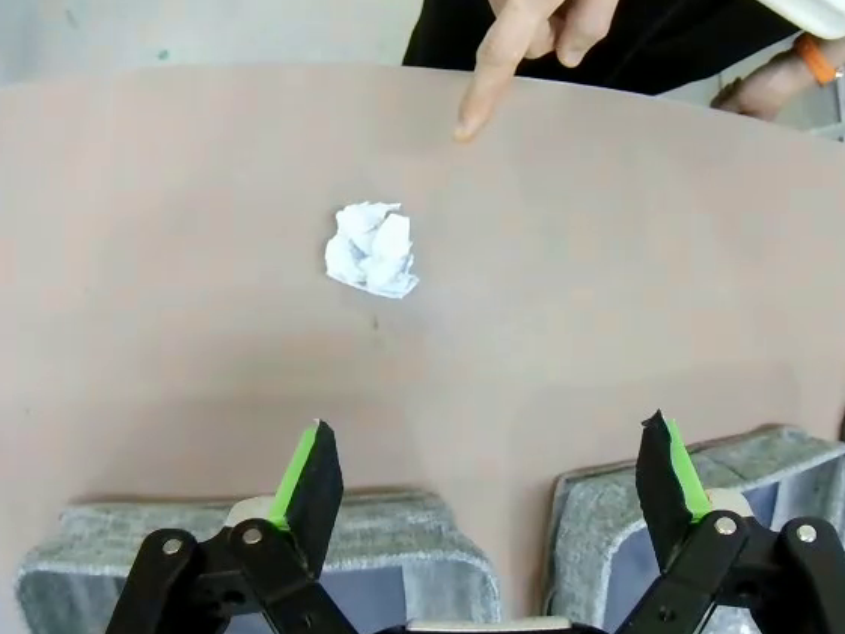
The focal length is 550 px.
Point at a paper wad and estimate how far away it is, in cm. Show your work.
Location: (371, 250)
Edges: (371, 202), (371, 292)
Size in the image = 292 − 202 = 90 px
Actual size ≈ 5.5 cm
Distance = focal length × actual size / size in the image = 550 × 5.5 / 90 = 33.6 cm
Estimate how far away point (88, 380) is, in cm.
29.5
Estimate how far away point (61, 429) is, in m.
0.288
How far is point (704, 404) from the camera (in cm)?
41.3
